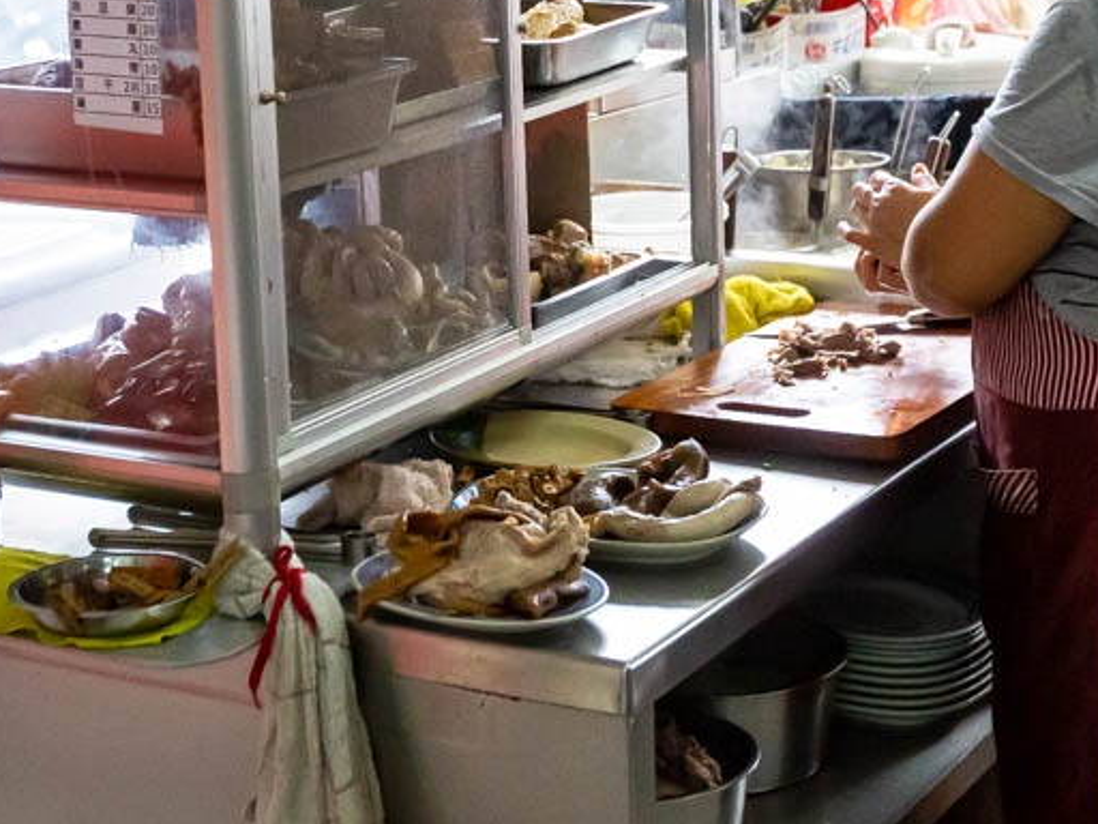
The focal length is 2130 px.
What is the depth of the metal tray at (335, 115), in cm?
243.9
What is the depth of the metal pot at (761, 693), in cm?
287.1
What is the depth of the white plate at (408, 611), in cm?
233.7
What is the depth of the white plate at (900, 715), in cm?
304.5
